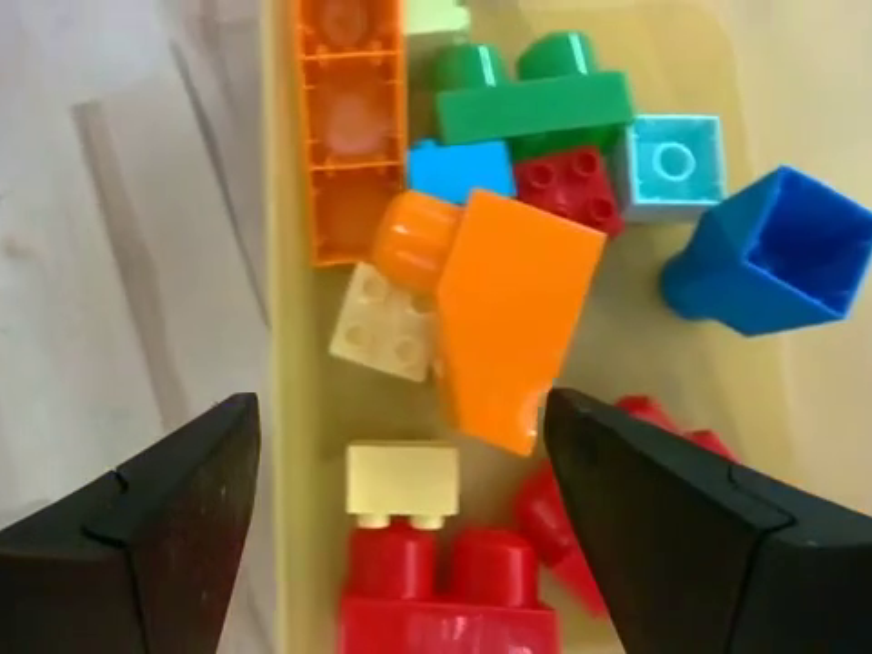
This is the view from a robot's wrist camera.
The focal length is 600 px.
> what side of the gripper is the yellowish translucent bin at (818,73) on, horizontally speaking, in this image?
right
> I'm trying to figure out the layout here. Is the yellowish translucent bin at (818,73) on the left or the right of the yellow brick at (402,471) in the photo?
right
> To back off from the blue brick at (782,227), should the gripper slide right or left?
left
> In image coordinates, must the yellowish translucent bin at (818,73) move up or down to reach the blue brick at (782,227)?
down
